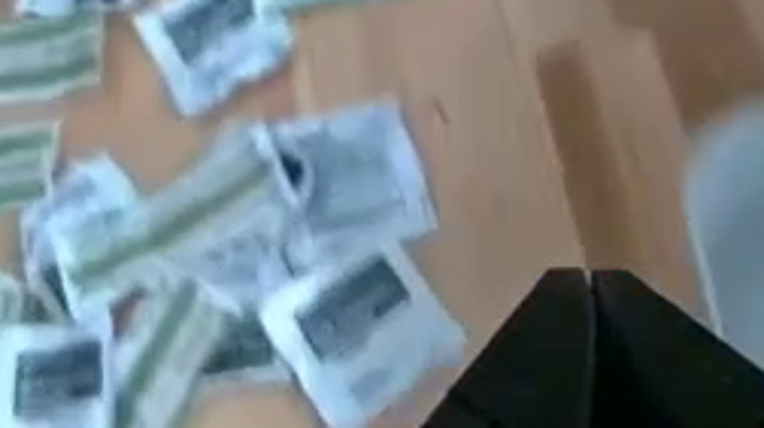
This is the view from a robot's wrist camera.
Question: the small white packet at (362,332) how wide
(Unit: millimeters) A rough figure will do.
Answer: 51 millimeters

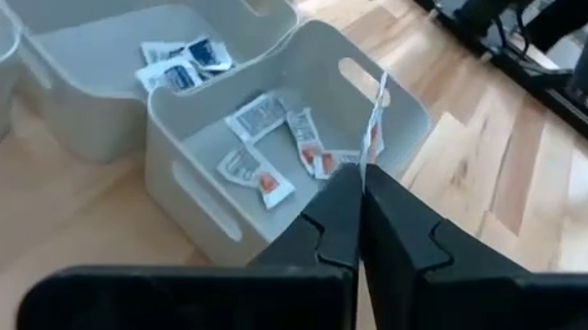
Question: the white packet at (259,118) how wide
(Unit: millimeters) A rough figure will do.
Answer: 30 millimeters

